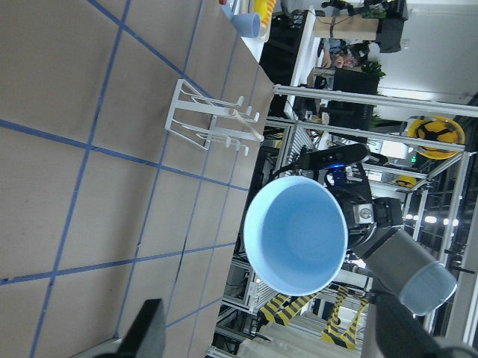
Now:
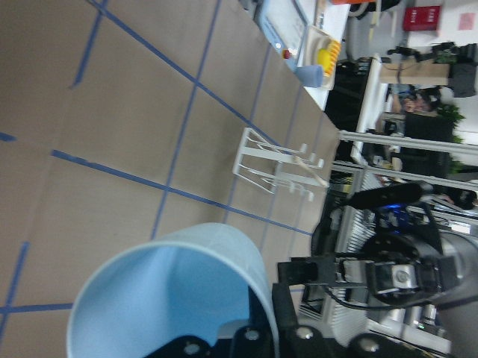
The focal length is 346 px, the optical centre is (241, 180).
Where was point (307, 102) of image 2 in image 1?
[243, 53]
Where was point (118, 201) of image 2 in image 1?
[30, 163]
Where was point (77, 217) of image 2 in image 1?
out of view
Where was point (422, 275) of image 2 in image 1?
moved
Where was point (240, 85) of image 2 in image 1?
[172, 30]
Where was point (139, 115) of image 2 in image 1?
[50, 61]
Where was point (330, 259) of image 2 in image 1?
moved
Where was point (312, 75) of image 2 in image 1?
[249, 25]
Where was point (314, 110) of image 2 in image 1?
[250, 62]
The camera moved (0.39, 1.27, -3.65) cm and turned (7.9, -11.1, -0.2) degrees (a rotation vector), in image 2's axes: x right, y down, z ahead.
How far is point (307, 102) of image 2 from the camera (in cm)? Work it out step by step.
Same point in image 1: (243, 53)
Lens distortion: small
Corrected for the turn = (243, 53) rotated by (-7.9, 11.1, 0.2) degrees = (310, 103)
Shift in x = 310 - 307 = 3 px, too small to triangulate
Depth ≈ 122.7 cm
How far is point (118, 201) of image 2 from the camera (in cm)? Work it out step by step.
Same point in image 1: (30, 163)
Lens distortion: small
Corrected for the turn = (30, 163) rotated by (-7.9, 11.1, 0.2) degrees = (113, 210)
Shift in y = 210 - 201 = 9 px, too small to triangulate
Depth ≈ 63.5 cm
